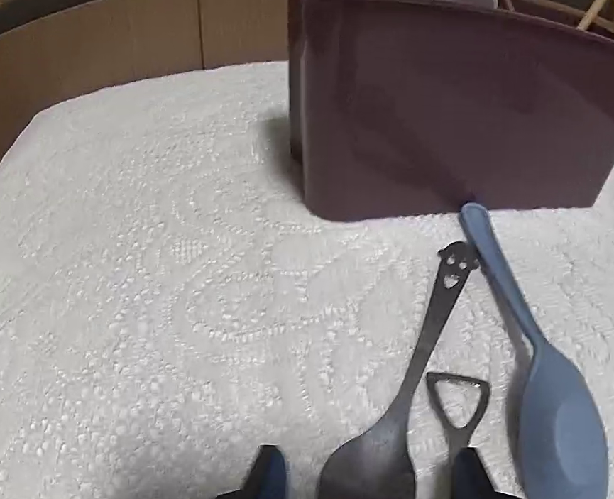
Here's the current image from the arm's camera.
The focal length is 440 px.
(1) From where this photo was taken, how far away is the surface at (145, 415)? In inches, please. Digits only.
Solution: 5.2
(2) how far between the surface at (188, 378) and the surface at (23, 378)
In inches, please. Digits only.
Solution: 2.9
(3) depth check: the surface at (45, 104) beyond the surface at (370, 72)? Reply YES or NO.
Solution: YES.
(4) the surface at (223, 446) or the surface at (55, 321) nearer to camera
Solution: surface at (223, 446)
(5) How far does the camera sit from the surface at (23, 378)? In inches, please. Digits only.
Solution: 5.6
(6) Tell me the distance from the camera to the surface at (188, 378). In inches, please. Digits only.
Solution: 5.6
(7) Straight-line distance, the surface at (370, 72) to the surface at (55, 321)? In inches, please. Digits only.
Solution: 6.3
